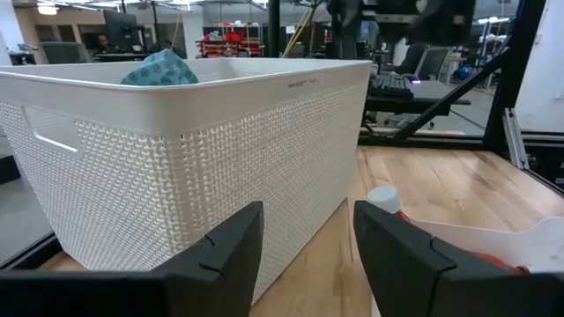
**Question:** What's the depth to the white cap @ column 379, row 196?
Options: 44.4 centimeters | 66.2 centimeters | 98.7 centimeters | 29.8 centimeters
**Answer:** 29.8 centimeters

**Question:** How far in front of the tool tip does the big white basket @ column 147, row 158 sit along the gripper's pointing direction, ignoring sideways offset?
Options: 5.9 centimeters | 2.9 centimeters
**Answer:** 5.9 centimeters

**Question:** Is the white cap @ column 379, row 196 left or right of the gripper, and by how much?
Options: left by 8.8 centimeters | right by 8.8 centimeters
**Answer:** right by 8.8 centimeters

**Question:** Which side would I find the big white basket on relative to my fingers, left or right?
Options: right | left
**Answer:** left

